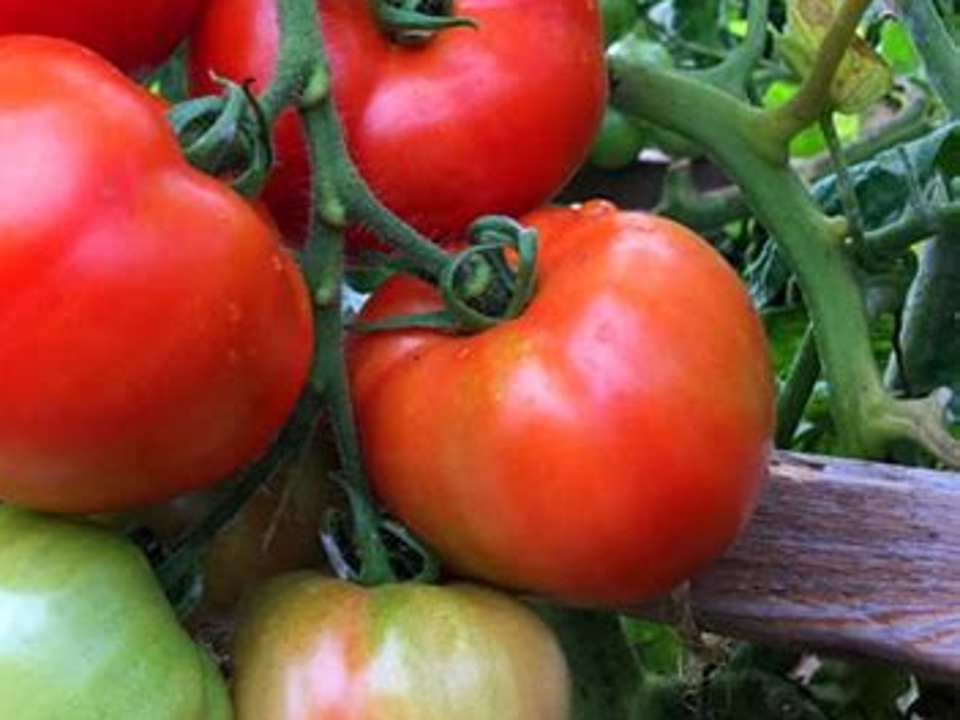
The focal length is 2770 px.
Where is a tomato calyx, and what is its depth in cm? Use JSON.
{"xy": [478, 282], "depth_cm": 49.1}
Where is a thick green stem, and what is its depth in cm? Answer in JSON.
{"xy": [317, 113], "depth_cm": 48.2}
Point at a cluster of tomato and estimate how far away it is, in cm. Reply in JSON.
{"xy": [214, 323], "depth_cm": 45.4}
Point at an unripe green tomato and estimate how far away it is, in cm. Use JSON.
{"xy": [25, 707], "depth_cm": 46.7}
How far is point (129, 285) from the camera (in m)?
0.451
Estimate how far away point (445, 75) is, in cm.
50.4
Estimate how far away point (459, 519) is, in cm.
48.5
